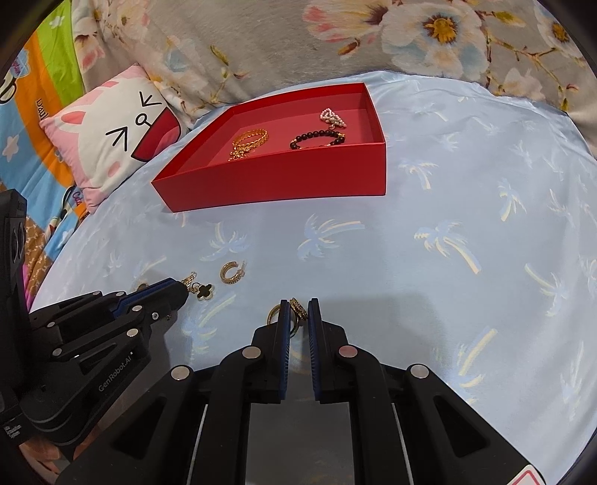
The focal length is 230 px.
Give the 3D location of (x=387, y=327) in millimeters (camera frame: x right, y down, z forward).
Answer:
(48, 42, 116)

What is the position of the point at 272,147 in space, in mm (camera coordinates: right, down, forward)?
(-38, -141, 291)

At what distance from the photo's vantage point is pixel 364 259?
0.148 m

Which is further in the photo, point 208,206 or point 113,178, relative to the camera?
point 113,178

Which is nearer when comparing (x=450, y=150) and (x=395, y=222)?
(x=395, y=222)

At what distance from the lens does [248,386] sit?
6.3cm

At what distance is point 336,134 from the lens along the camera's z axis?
264 mm

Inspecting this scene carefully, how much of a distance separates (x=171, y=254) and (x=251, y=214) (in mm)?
88

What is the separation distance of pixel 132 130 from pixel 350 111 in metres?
0.517

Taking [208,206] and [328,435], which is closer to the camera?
[328,435]

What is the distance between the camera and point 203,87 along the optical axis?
0.460 m

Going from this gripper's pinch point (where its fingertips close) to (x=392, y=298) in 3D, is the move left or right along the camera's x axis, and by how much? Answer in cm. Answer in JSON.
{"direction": "right", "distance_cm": 5.3}

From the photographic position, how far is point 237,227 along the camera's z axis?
0.199 metres

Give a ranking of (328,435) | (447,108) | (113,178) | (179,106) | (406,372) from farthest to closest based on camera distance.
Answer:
(179,106), (113,178), (447,108), (328,435), (406,372)

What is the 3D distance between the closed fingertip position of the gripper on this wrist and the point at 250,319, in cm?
3.4

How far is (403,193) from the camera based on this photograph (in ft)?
0.592

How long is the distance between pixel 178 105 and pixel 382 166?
65.8 cm

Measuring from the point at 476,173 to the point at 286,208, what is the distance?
194 mm

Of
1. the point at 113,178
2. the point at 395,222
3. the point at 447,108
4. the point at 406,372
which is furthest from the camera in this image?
the point at 113,178

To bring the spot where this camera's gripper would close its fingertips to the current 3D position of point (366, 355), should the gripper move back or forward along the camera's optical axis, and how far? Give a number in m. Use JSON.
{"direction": "back", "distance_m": 0.058}

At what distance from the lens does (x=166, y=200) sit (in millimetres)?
234

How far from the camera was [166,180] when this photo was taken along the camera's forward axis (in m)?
0.207

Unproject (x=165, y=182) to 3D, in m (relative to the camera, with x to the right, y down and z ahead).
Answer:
(-0.144, -0.073, 0.209)

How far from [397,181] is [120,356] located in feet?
0.768

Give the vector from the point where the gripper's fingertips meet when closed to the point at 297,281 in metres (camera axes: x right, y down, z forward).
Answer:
(-0.003, -0.016, 0.020)

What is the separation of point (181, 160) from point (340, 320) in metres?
0.271

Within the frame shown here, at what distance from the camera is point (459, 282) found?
0.118 m
